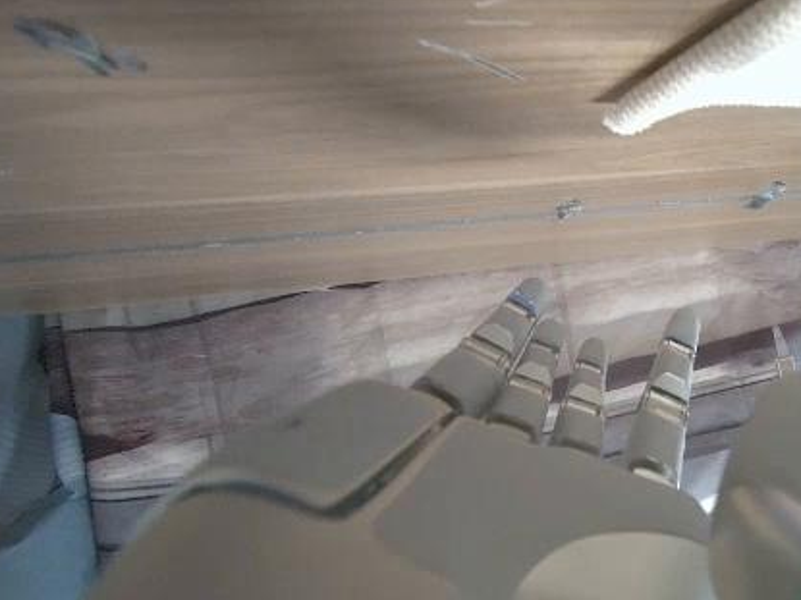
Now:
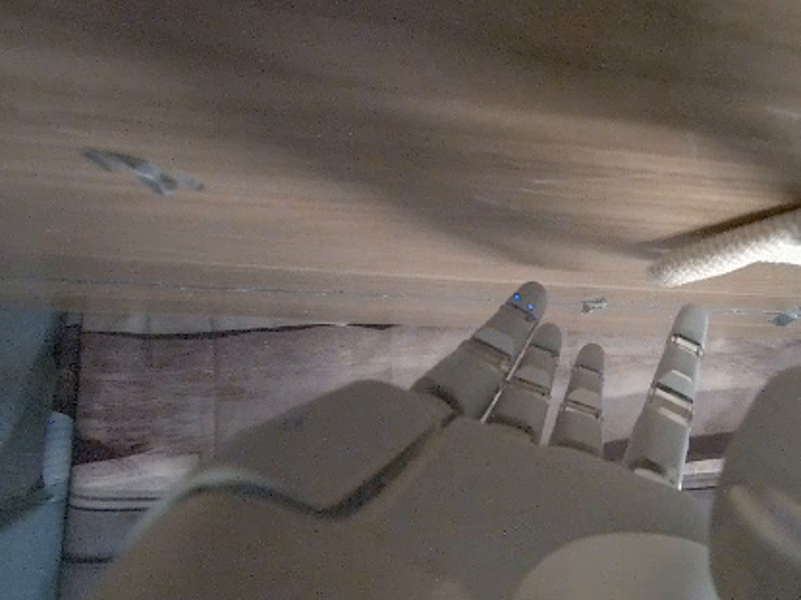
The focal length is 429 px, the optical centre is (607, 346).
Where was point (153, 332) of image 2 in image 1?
[135, 325]
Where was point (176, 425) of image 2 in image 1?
[179, 412]
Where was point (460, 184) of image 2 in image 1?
[402, 21]
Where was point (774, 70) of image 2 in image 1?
out of view
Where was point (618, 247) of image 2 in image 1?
[577, 107]
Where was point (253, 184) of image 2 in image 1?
[195, 55]
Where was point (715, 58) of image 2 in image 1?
out of view
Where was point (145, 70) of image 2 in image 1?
out of view
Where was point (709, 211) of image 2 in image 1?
[657, 29]
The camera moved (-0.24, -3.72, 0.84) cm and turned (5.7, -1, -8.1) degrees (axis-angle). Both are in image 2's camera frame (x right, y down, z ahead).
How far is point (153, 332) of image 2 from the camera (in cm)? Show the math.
Same point in image 1: (135, 325)
Lens distortion: small
With the camera's turn undone = (135, 325) rotated by (-5.7, 1, 8.1) degrees = (159, 303)
Disparity in y = 303 - 332 = -29 px
Pixels from centre = 303 - 346 = -43 px
Depth = (focal length * move down - pixels from centre * move ahead) / disparity = (429 * (-3.72) - (-43) * 0.84) / (-29) = (-1595.88 - (-36.12)) / (-29) = -1559.76 / (-29) = 53.8 cm
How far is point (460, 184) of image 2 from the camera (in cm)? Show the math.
Same point in image 1: (402, 21)
Lens distortion: small, but non-square pixels can throw off triangulation
Estimated depth ~ 12.3 cm
